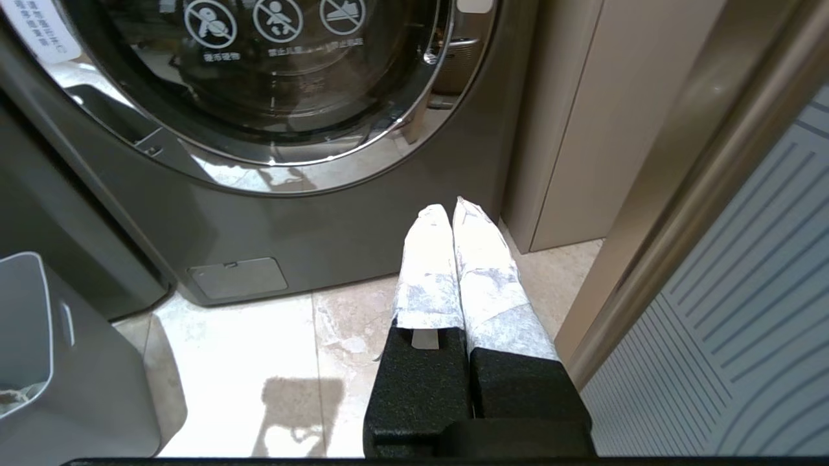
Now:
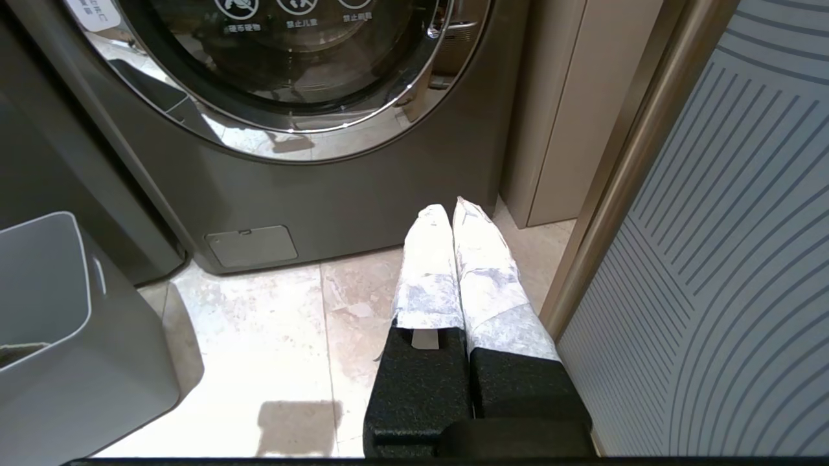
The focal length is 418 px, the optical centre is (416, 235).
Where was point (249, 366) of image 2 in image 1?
[236, 407]
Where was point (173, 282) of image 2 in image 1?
[156, 314]
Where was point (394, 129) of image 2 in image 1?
[391, 152]
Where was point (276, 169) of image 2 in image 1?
[264, 202]
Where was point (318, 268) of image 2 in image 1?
[309, 298]
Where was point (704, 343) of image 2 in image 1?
[746, 431]
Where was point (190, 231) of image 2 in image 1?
[171, 264]
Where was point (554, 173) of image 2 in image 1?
[560, 198]
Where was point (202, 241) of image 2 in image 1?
[185, 274]
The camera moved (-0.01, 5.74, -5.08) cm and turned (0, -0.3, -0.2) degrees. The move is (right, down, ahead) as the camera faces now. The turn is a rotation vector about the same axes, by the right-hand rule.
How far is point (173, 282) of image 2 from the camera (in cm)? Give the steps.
In image 1: (156, 314)
Lens distortion: small
With the camera's turn undone = (156, 314) rotated by (0, 0.3, 0.2) degrees = (159, 313)
Shift in y = 313 - 282 = 31 px
Pixels from centre = 313 - 235 = 78 px
Depth = (focal length * move down - pixels from centre * move ahead) / shift = (418 * 5.74 - 78 * (-5.08)) / 31 = (2399.32 - (-396.24)) / 31 = 2795.56 / 31 = 90.2 cm
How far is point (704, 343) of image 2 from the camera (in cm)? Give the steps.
In image 1: (746, 431)
Lens distortion: small
With the camera's turn undone = (746, 431) rotated by (0, 0.3, 0.2) degrees = (749, 433)
Shift in y = 433 - 343 = 90 px
Pixels from centre = 433 - 235 = 198 px
Depth = (focal length * move down - pixels from centre * move ahead) / shift = (418 * 5.74 - 198 * (-5.08)) / 90 = (2399.32 - (-1005.84)) / 90 = 3405.16 / 90 = 37.8 cm
